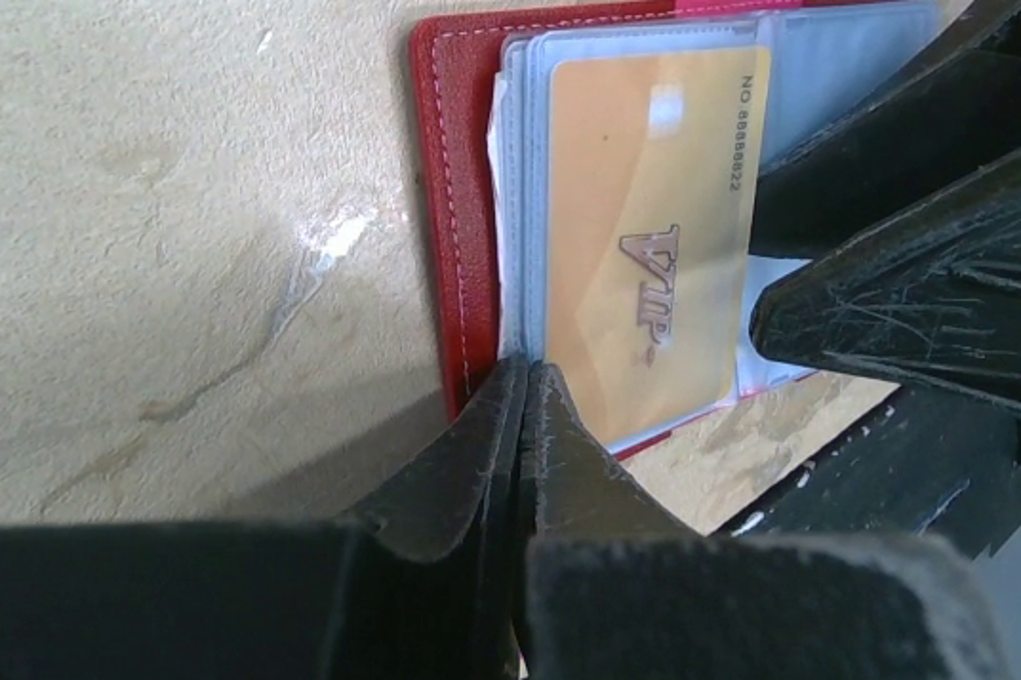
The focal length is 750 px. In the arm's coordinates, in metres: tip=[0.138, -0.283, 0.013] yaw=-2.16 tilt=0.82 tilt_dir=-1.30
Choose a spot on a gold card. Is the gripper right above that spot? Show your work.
Gold card: pixel (656, 132)
Spot straight below the gripper: (513, 368)
Offset right in the image ≈ 0.025 m
Offset up in the image ≈ 0.048 m
Image right, in the arm's axes = (cos(yaw), sin(yaw)) = (cos(-2.16), sin(-2.16)) = (-0.556, -0.831)
Image up, in the arm's axes = (-sin(yaw), cos(yaw)) = (0.831, -0.556)
Move = offset right × image right + offset up × image up = 0.025 × (-0.556, -0.831) + 0.048 × (0.831, -0.556) = (0.026, -0.047) m
Goal = tip + move = (0.138, -0.283) + (0.026, -0.047) = (0.164, -0.330) m
Length of the move = √(0.026² + (-0.047)²) = 0.054 m
Lined up (within 0.02 m)? 0.054 ≥ 0.02, so no
